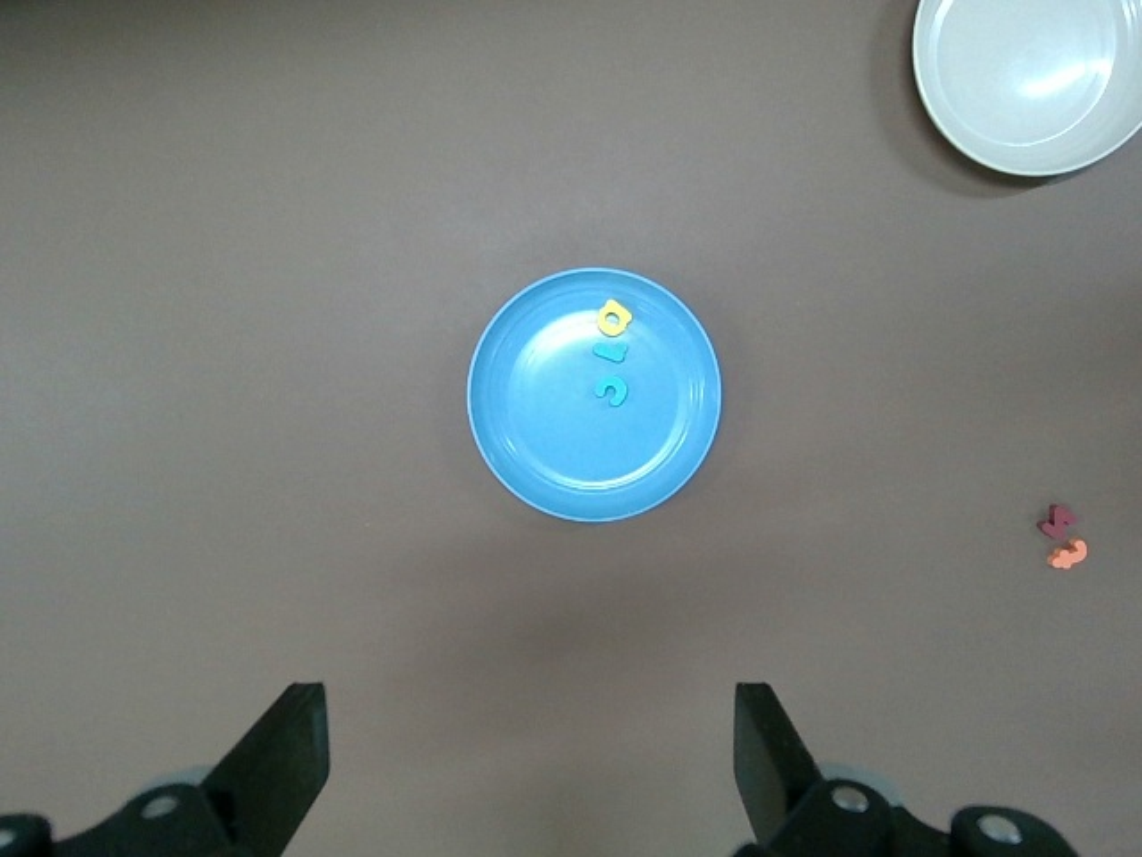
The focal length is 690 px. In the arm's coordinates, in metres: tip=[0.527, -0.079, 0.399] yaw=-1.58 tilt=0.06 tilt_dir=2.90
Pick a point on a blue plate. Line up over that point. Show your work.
Blue plate: pixel (536, 420)
Where the gripper would land: (570, 443)
Error right in the image ≈ -0.027 m
Error up in the image ≈ 0.020 m
Image right, in the arm's axes = (cos(yaw), sin(yaw)) = (cos(-1.58), sin(-1.58)) = (-0.009, -1.000)
Image up, in the arm's axes = (-sin(yaw), cos(yaw)) = (1.000, -0.009)
Move = error right · image right + error up · image up = -0.027 · (-0.009, -1.000) + 0.020 · (1.000, -0.009) = (0.020, 0.027) m
Target = tip + move = (0.527, -0.079) + (0.020, 0.027) = (0.547, -0.052) m
Length of the move = √(0.020² + 0.027²) = 0.034 m
Lined up before the move (within 0.02 m)? 0.034 ≥ 0.02, so no
